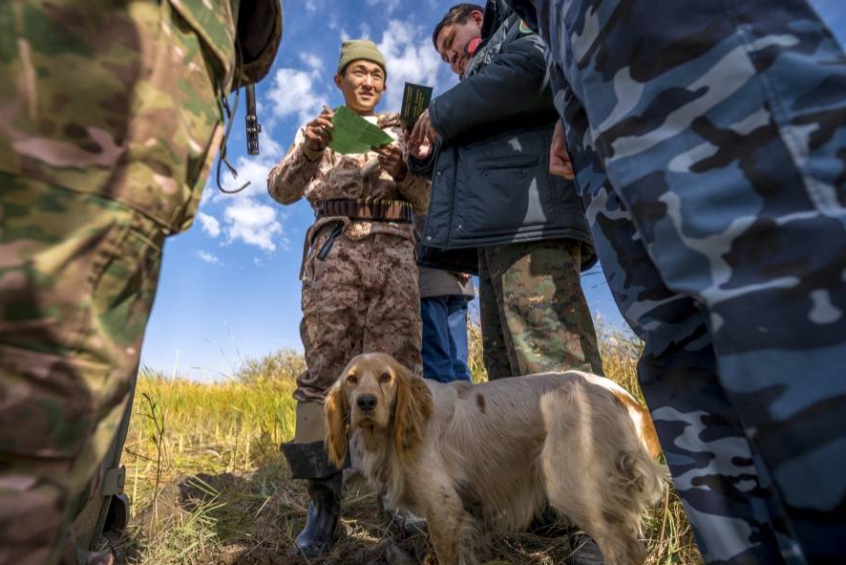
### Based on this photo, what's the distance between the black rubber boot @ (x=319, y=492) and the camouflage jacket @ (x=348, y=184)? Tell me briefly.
1.06 meters or so.

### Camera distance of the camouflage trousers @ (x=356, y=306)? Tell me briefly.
Depth: 2.06 meters.

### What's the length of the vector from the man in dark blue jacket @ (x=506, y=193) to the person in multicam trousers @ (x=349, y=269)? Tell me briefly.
Best guess: 0.66 meters.

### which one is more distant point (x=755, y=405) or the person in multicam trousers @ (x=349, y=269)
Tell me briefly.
It would be the person in multicam trousers @ (x=349, y=269).

